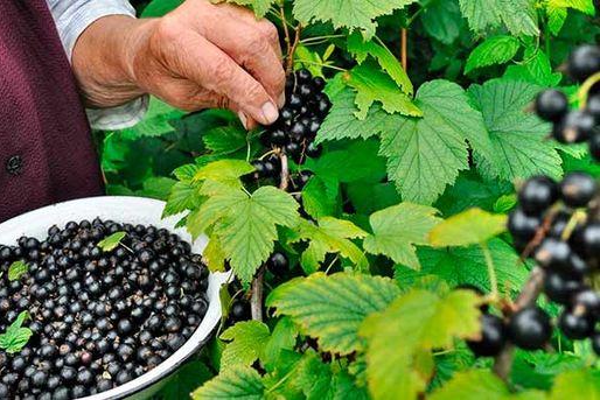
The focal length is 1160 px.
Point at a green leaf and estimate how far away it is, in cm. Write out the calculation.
Pixel: (468, 266)
Opposite edges: (396, 266), (527, 268)
Apparent span = √((527 − 396)² + (268 − 266)²) = 131 px
True span ≈ 8.4 cm
Distance = focal length × true span / apparent span = 1160 × 8.4 / 131 = 74.4 cm
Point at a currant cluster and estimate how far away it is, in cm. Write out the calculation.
Pixel: (295, 124)
Opposite edges: (272, 177), (316, 77)
Apparent span = √((316 − 272)² + (177 − 77)²) = 109 px
True span ≈ 7.6 cm
Distance = focal length × true span / apparent span = 1160 × 7.6 / 109 = 80.9 cm
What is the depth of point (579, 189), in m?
0.491
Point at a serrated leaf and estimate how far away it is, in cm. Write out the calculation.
Pixel: (333, 306)
Opposite edges: (267, 306), (397, 295)
Apparent span = √((397 − 267)² + (306 − 295)²) = 130 px
True span ≈ 6.6 cm
Distance = focal length × true span / apparent span = 1160 × 6.6 / 130 = 58.9 cm
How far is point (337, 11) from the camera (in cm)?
74.4
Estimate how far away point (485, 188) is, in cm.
85.5
